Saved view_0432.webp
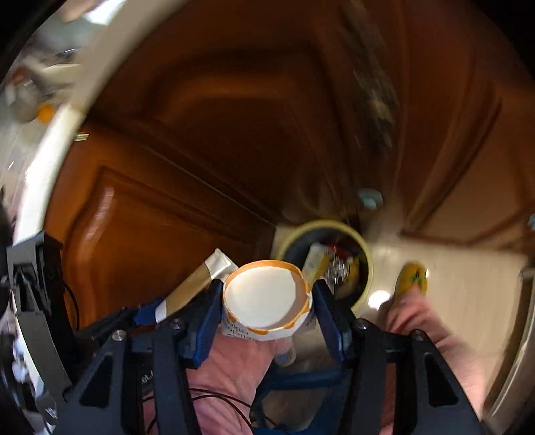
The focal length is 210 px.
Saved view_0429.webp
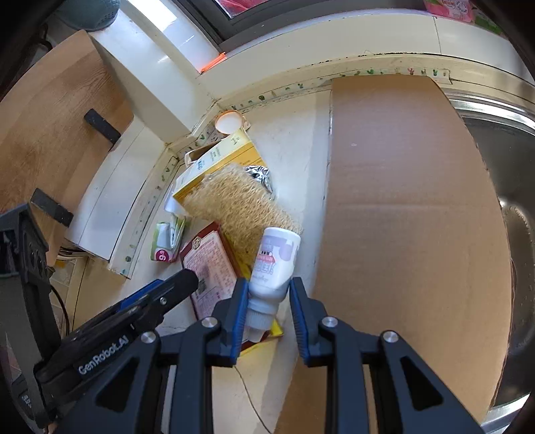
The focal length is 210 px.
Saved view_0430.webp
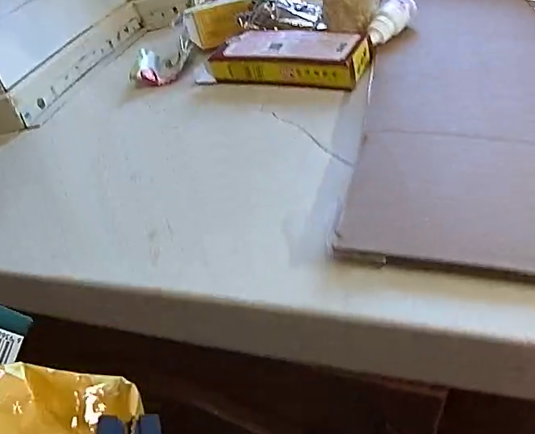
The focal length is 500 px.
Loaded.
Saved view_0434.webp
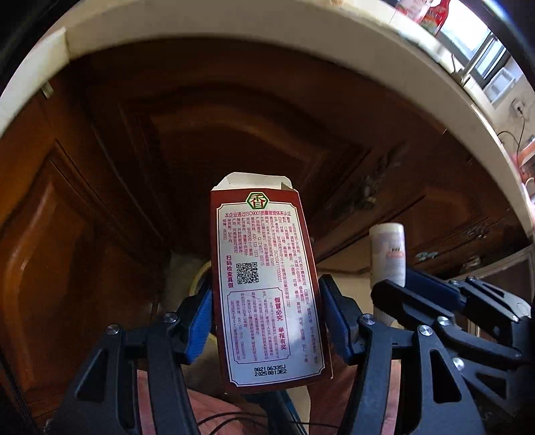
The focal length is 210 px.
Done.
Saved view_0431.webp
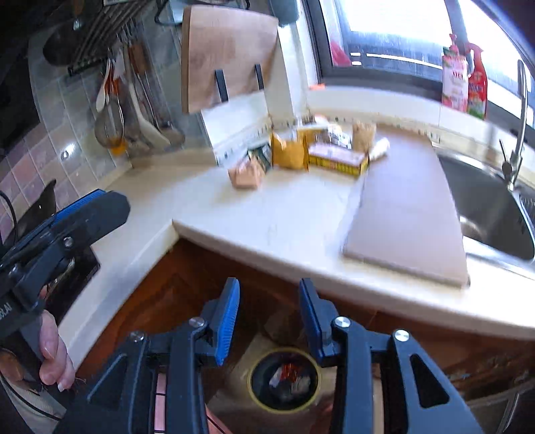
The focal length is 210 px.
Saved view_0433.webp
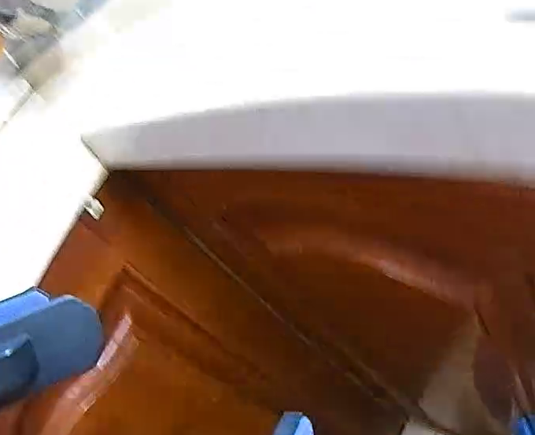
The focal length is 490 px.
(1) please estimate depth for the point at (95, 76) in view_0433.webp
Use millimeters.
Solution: 419 mm.
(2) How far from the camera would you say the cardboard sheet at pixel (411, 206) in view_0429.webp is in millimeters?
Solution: 125 mm.
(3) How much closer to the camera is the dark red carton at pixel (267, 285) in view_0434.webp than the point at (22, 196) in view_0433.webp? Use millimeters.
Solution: 222 mm.
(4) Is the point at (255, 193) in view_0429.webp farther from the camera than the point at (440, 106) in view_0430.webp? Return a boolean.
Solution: False
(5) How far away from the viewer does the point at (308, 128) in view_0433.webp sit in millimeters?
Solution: 179 mm.
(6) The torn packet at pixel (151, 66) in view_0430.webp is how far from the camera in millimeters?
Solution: 438 mm.
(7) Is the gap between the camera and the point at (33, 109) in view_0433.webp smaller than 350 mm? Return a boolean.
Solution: False
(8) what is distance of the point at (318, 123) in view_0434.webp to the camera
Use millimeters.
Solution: 150 mm.
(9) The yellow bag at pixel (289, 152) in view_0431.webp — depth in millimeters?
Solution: 343 mm.
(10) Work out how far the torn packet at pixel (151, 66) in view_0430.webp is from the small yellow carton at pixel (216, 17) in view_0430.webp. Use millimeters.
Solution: 81 mm.
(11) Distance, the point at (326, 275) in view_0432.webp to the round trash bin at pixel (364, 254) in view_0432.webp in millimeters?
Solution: 176 mm.
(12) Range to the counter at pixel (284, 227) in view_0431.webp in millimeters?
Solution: 264 mm.
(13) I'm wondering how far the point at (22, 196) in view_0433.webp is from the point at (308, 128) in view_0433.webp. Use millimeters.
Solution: 238 mm.
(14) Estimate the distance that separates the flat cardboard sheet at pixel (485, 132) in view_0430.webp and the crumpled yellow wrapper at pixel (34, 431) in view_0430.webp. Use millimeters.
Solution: 268 mm.
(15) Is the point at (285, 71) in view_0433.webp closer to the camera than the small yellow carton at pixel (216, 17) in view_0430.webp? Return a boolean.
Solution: True
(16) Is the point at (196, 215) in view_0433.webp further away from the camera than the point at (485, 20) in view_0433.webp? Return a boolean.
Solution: True
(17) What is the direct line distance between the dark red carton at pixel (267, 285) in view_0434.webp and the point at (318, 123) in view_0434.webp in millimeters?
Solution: 132 mm.
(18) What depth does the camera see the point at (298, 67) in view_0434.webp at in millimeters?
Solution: 107 mm.
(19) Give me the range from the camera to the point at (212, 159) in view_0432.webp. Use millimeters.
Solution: 285 mm.
